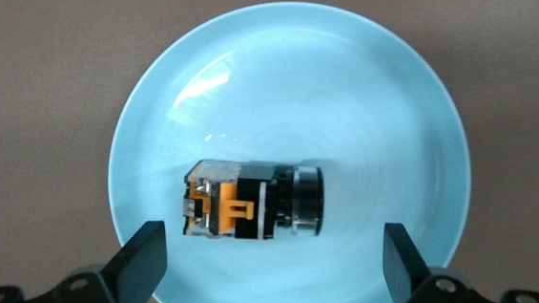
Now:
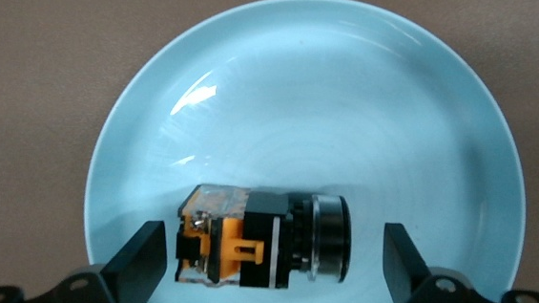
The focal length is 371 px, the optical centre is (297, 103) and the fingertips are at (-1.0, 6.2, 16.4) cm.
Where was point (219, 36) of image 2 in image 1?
[216, 36]
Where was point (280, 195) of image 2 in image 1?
[269, 167]
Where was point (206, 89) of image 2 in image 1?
[205, 80]
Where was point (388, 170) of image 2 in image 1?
[360, 147]
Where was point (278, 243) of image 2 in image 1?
[264, 202]
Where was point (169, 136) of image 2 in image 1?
[175, 120]
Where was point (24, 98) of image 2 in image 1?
[54, 91]
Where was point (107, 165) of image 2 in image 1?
[125, 144]
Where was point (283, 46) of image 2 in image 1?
[270, 43]
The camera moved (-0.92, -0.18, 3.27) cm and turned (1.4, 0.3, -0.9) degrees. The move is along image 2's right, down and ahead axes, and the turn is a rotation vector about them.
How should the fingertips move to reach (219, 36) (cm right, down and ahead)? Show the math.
Match in image 1: (216, 36)
Lens distortion: small
With the camera's turn undone = (216, 36) rotated by (-1.4, -0.3, 0.9) degrees = (215, 44)
Disparity in y = 44 - 36 = 8 px, too small to triangulate
Estimated depth ≈ 15.6 cm
Right of the camera = (x - centre x) * depth / focal length = (219 - 297) * 15.6 / 371 = -3.3 cm
Down from the camera = (y - centre y) * depth / focal length = (36 - 103) * 15.6 / 371 = -2.8 cm
From the fingertips = (right, down, depth) - fingertips = (-3.3, -2.8, 15.6) - (-1.0, 6.2, 16.4) = (-2.3, -9.0, -0.8) cm
Between the fingers? no
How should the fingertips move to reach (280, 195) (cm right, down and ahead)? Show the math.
Match in image 1: (269, 167)
Lens distortion: small
With the camera's turn undone = (269, 167) rotated by (-1.4, -0.3, 0.9) degrees = (266, 176)
Disparity in y = 176 - 195 = -19 px
Pixels from centre = 176 - 103 = 73 px
Depth = (focal length * move down - pixels from centre * move ahead) / disparity = (371 * (-0.18) - 73 * 3.27) / (-19) = (-66.78 - 238.71) / (-19) = -305.49 / (-19) = 16.1 cm
Right of the camera = (x - centre x) * depth / focal length = (280 - 297) * 16.1 / 371 = -0.7 cm
Down from the camera = (y - centre y) * depth / focal length = (195 - 103) * 16.1 / 371 = 4.0 cm
From the fingertips = (right, down, depth) - fingertips = (-0.7, 4.0, 16.1) - (-1.0, 6.2, 16.4) = (0.3, -2.2, -0.3) cm
Between the fingers? no
